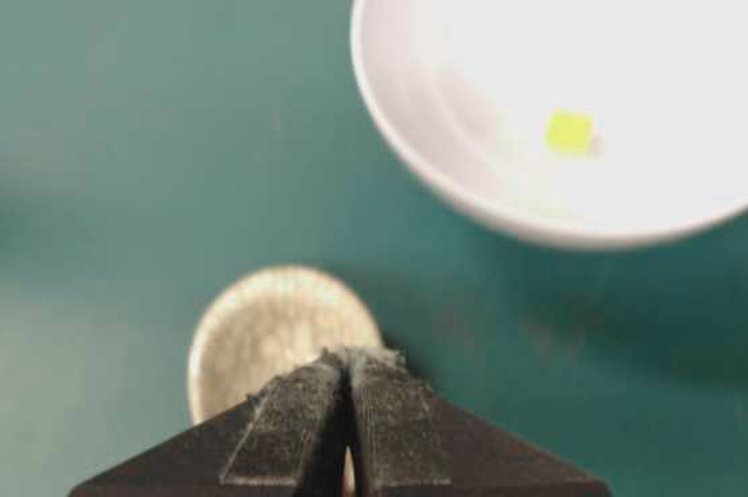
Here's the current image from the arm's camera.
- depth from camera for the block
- about 13 inches
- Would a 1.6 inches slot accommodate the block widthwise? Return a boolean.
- true
